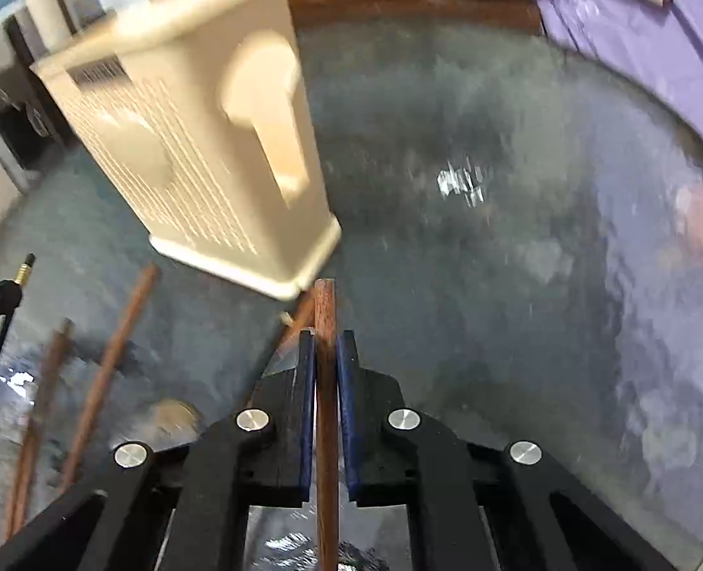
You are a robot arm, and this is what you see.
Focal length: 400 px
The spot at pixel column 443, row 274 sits 21 centimeters from the camera.
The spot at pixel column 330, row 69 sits 40 centimeters from the camera.
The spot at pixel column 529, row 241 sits 22 centimeters from the camera.
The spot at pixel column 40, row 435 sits 18 centimeters from the camera.
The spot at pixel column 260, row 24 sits 13 centimeters from the camera.
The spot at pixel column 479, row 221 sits 23 centimeters from the camera.
